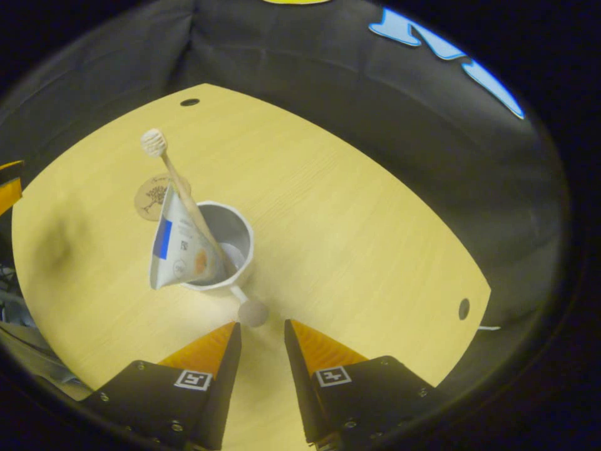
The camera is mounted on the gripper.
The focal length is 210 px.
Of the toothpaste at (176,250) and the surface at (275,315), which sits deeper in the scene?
the surface at (275,315)

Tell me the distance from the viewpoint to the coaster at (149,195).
9.7 inches

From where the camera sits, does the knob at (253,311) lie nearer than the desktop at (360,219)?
yes

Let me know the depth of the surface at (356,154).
16.1 inches

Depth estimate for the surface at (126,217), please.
8.7 inches

